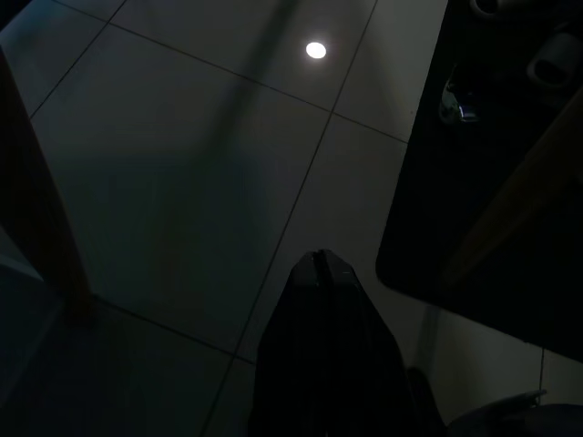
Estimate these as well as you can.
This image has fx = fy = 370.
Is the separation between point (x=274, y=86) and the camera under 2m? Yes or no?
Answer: yes
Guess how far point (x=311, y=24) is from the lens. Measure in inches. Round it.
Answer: 37
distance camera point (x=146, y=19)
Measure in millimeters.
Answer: 869
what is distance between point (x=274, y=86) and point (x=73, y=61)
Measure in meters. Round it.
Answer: 0.45
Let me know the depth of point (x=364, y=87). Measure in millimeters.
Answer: 901
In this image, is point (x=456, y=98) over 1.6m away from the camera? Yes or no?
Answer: no
